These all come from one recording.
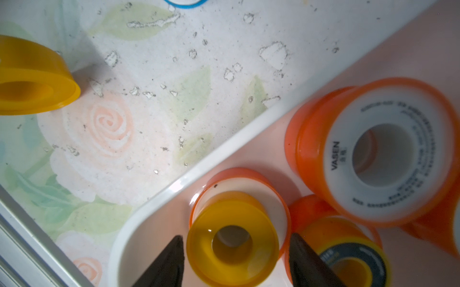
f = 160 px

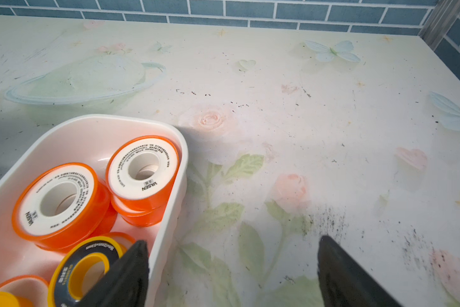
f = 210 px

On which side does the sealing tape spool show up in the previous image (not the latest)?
right
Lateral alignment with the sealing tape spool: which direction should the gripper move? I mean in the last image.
left
